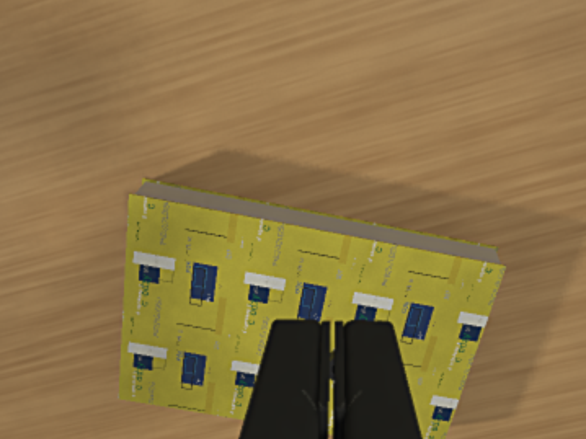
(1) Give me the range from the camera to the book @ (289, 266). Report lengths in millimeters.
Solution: About 384 millimetres
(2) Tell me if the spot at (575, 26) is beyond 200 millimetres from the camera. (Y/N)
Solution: Y
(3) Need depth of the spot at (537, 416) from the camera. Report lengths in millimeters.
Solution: About 444 millimetres
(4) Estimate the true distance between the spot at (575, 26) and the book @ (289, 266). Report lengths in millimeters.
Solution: About 206 millimetres
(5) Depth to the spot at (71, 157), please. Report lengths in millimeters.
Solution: About 398 millimetres
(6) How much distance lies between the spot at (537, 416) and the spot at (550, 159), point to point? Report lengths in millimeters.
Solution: About 195 millimetres
